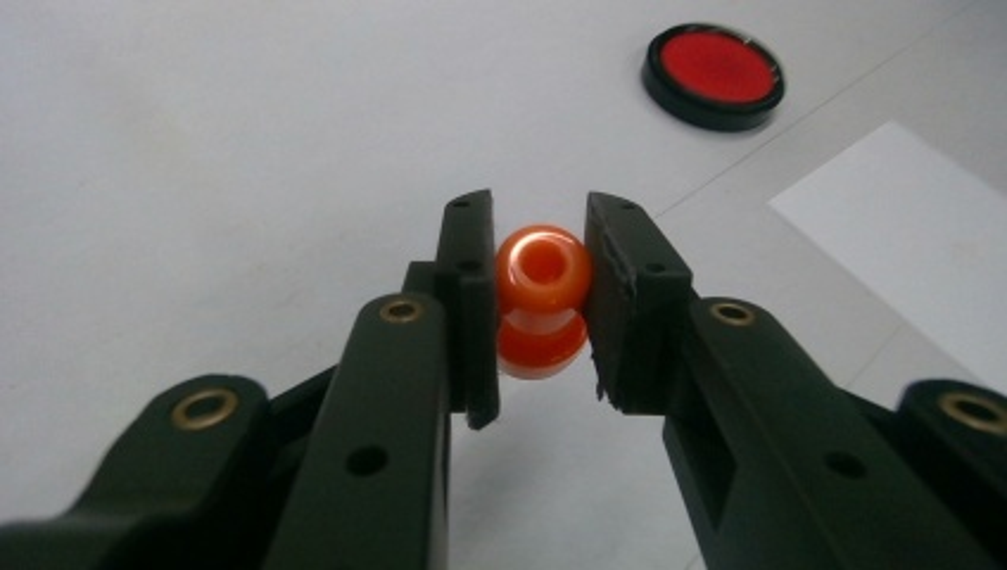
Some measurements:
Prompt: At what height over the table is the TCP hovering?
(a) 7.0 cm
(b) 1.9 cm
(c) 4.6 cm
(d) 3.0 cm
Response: (a)

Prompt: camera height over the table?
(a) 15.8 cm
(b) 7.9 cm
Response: (a)

